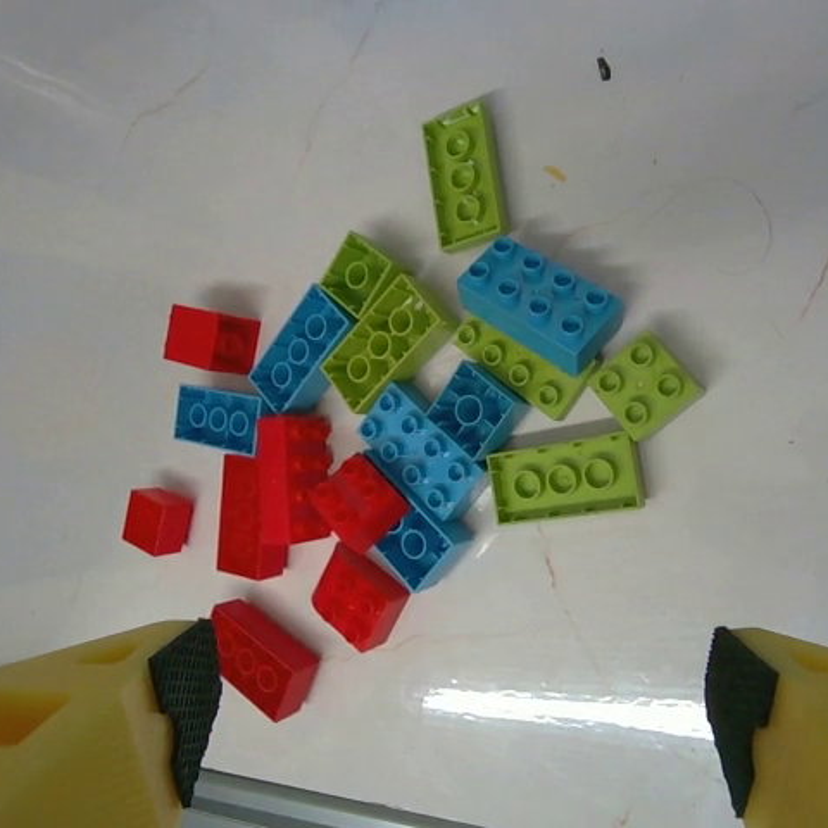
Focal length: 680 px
**If the green lego at x=589, y=475 is the target, is a leftward correction in the camera view the wrong move?**
Yes.

**Which side of the lime green brick at x=647, y=388 is the big blue brick at x=520, y=292 not on, left or right?**
Right.

**If a vertical line through the gripper splits the frame and I delete the piece holding the lime green brick at x=647, y=388, is it the right or left piece that gets deleted?**
Right.

